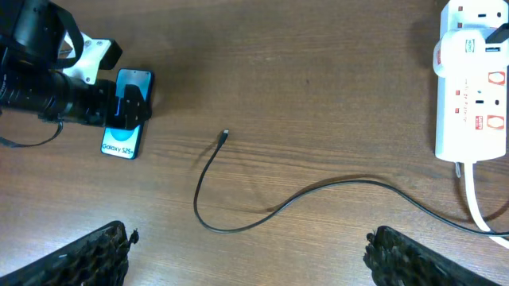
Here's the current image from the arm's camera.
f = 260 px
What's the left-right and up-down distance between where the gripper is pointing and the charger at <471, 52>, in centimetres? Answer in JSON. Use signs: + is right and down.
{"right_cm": 24.3, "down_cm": -4.4}
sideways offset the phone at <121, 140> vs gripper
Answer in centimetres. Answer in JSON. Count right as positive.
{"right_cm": -23.1}
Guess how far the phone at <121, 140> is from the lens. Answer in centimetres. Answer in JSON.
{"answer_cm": 45.0}
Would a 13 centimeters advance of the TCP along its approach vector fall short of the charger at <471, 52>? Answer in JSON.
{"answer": true}
